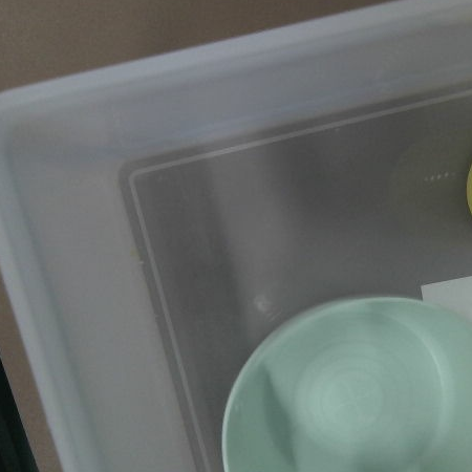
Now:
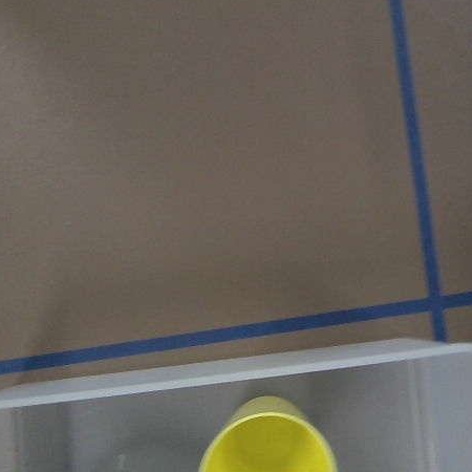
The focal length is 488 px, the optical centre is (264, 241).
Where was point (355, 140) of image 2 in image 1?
out of view
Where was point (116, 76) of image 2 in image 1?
out of view
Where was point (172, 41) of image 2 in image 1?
out of view
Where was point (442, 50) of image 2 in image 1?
out of view
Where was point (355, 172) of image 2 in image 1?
out of view
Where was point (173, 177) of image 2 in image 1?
out of view
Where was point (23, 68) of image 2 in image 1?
out of view
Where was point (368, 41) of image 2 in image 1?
out of view
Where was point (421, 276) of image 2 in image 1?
out of view
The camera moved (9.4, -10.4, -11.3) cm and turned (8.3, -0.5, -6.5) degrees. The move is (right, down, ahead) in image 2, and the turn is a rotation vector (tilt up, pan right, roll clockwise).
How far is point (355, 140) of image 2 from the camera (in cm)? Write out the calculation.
Same point in image 1: out of view, so can't triangulate
Estimated depth ≈ 35.7 cm
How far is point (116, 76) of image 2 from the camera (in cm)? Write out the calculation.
Same point in image 1: out of view, so can't triangulate
Estimated depth ≈ 35.4 cm
